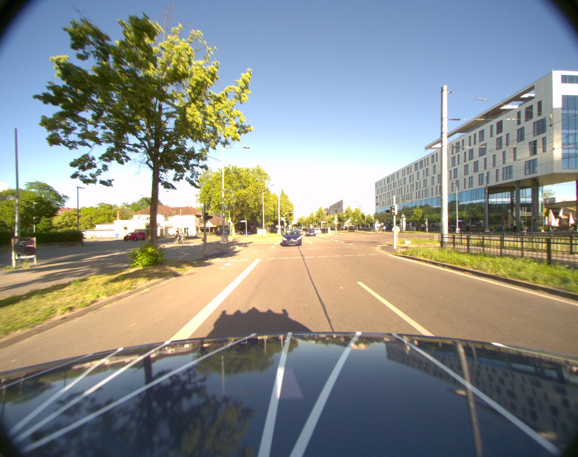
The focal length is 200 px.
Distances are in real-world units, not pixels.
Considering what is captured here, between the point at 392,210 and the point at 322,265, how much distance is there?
25.4ft

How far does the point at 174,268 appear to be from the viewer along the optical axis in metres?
8.62

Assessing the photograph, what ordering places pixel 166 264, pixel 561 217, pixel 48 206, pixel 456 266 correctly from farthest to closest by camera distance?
pixel 561 217, pixel 48 206, pixel 166 264, pixel 456 266

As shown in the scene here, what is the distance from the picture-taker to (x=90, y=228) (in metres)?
71.6

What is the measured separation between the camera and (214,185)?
41.7 meters

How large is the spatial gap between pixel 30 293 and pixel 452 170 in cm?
7668

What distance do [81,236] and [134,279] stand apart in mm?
22318

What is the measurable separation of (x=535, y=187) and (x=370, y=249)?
5072 cm

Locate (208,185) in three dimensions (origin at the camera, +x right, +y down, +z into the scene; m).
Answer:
(-16.27, -9.00, 40.41)

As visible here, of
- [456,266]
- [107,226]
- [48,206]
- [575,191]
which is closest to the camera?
[456,266]

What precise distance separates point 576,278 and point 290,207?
49.8 meters

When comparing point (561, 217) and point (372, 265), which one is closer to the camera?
point (372, 265)

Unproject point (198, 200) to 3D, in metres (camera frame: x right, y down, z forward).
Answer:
(-18.80, -6.13, 41.53)

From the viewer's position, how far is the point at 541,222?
48.3 m

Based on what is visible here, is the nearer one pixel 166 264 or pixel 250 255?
pixel 166 264

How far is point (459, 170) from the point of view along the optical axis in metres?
55.4

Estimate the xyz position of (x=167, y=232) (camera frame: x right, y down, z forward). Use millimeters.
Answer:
(-33467, 445, 55534)

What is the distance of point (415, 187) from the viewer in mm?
74762

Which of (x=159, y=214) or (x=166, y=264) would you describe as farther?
(x=159, y=214)

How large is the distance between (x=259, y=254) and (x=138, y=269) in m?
7.47

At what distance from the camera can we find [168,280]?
6.95 metres

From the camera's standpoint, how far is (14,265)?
10156 mm

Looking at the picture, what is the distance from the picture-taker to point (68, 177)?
268 inches
